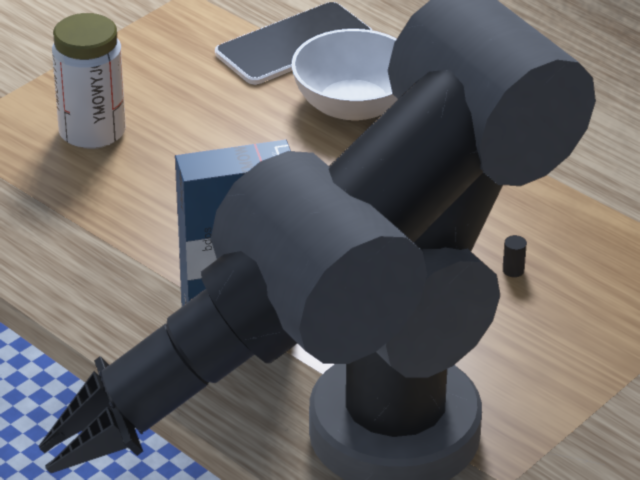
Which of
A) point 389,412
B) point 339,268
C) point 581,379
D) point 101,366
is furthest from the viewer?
point 581,379

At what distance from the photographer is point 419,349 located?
162.8cm

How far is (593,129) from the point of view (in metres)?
2.08

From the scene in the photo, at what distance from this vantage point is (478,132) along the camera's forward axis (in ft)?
5.06

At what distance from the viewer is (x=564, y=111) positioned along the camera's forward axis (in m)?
1.57

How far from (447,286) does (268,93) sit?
1.828ft

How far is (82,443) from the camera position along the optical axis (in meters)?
1.52

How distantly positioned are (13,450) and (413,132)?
5.339 feet

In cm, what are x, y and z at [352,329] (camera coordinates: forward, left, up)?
(149.4, -2.2, -5.9)

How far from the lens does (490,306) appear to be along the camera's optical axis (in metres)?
1.65

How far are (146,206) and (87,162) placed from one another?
8.6 centimetres

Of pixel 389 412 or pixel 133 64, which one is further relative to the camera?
pixel 133 64

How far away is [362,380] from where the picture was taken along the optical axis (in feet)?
5.54

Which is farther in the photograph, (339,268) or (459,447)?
(459,447)

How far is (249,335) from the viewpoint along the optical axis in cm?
149.2

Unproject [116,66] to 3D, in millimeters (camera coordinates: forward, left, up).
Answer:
(2005, 181, 155)

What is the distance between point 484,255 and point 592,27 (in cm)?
37.5
